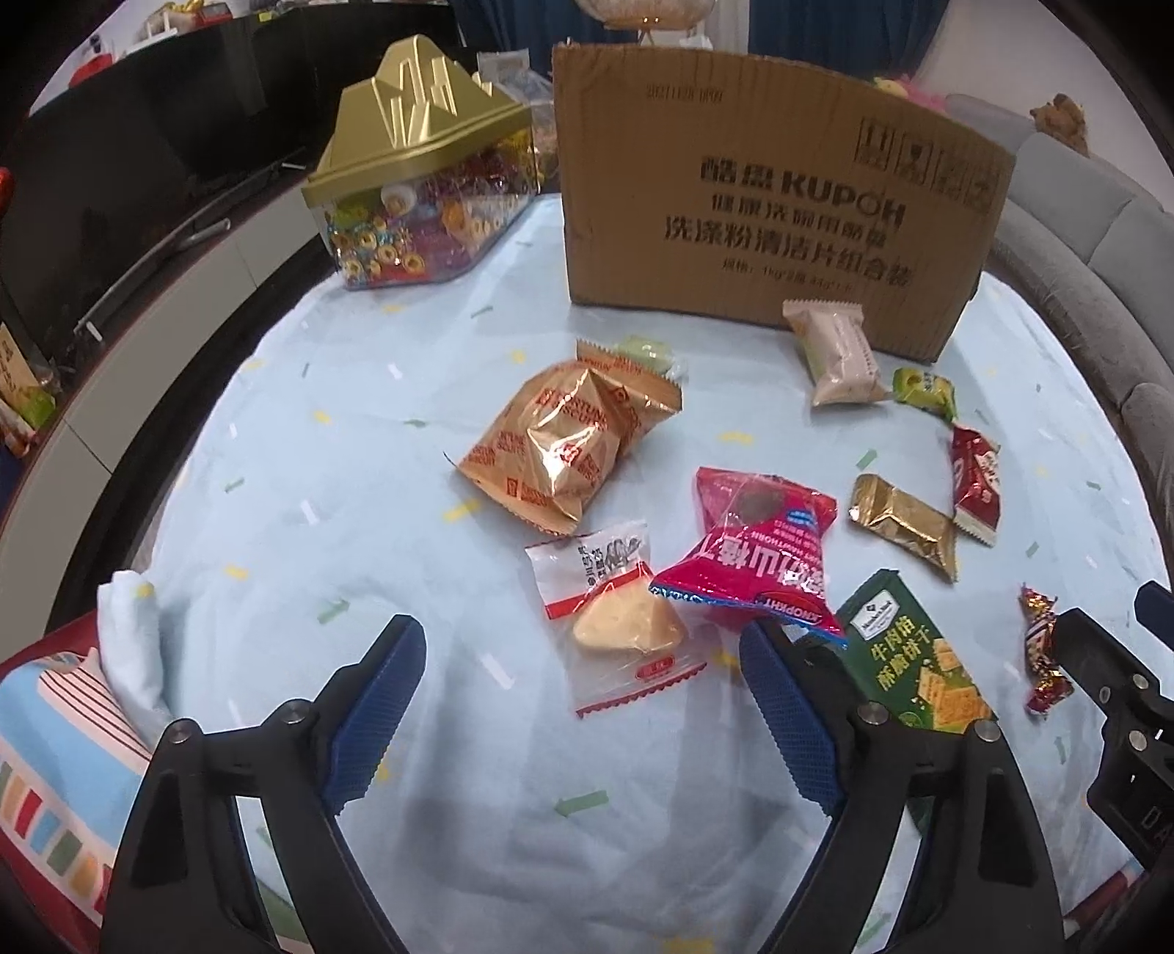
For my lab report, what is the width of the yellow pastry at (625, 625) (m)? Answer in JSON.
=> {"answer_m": 0.021}
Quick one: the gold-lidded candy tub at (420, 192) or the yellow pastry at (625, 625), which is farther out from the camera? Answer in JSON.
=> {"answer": "gold-lidded candy tub"}
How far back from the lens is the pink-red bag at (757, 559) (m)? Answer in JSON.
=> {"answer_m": 0.120}
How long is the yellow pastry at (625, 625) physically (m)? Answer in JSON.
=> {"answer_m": 0.032}
